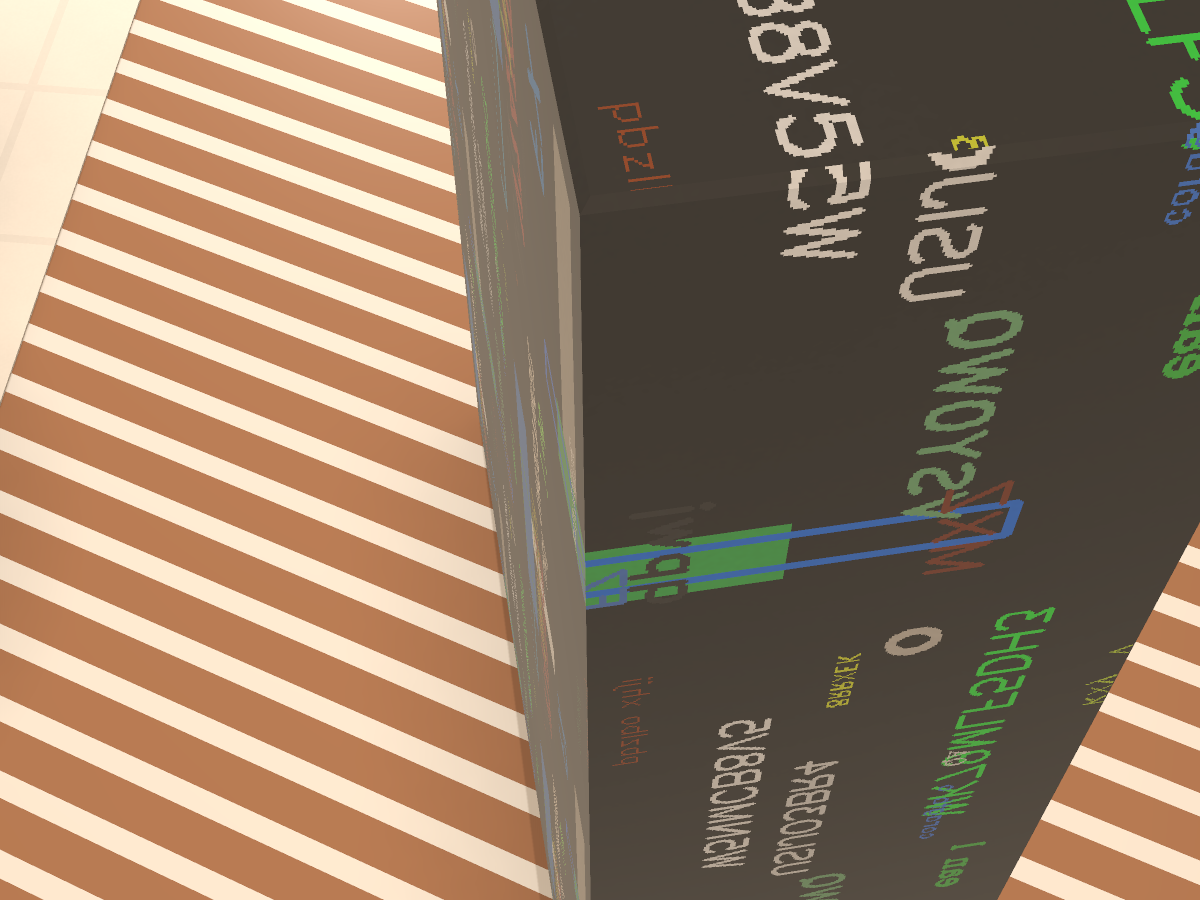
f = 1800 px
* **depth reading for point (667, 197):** 11.3 cm
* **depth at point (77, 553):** 42.4 cm
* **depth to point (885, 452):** 14.2 cm
